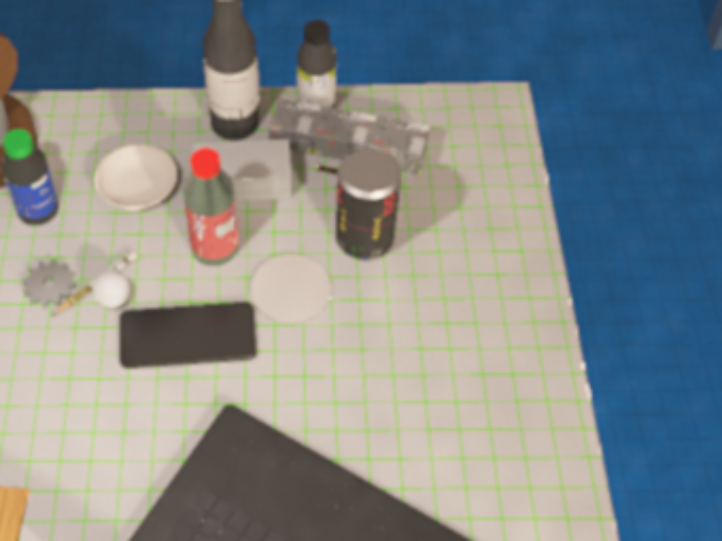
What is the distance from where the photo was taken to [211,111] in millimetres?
1313

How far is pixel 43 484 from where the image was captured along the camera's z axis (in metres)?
1.09

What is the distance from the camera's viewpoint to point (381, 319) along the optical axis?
1.21 m

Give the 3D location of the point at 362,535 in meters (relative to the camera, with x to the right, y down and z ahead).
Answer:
(-0.001, 0.244, 1.067)

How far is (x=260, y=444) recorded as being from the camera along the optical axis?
111.1cm

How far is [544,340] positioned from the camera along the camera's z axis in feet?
3.96

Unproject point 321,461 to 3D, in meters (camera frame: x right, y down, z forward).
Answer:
(-0.040, 0.183, 1.105)

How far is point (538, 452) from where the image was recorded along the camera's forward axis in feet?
3.73

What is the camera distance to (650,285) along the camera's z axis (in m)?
2.36

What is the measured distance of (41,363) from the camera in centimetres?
116.0

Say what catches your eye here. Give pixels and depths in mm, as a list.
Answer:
- gear (52, 291): 1199 mm
- bowl (134, 177): 1295 mm
- bottle (317, 66): 1279 mm
